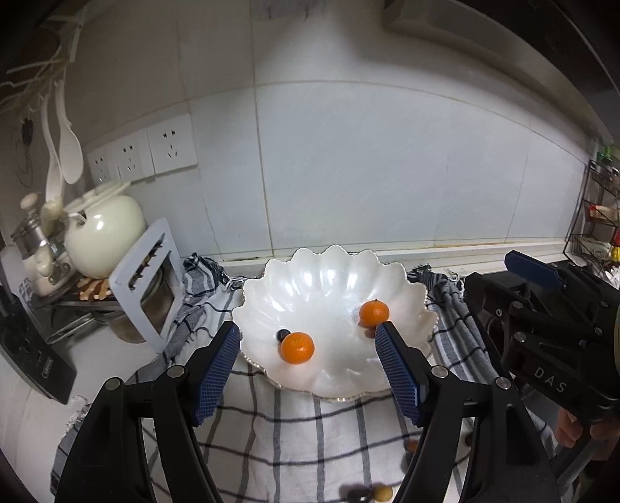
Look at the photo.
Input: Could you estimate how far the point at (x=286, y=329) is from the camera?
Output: 0.349 m
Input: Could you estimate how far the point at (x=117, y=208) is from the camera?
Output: 0.268 m
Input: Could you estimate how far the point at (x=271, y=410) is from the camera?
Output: 0.263 m
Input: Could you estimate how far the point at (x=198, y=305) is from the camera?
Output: 0.395 m
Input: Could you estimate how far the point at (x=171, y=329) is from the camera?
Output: 0.338 m
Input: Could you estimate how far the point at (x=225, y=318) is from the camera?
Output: 0.397 m
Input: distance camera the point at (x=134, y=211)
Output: 0.306 m
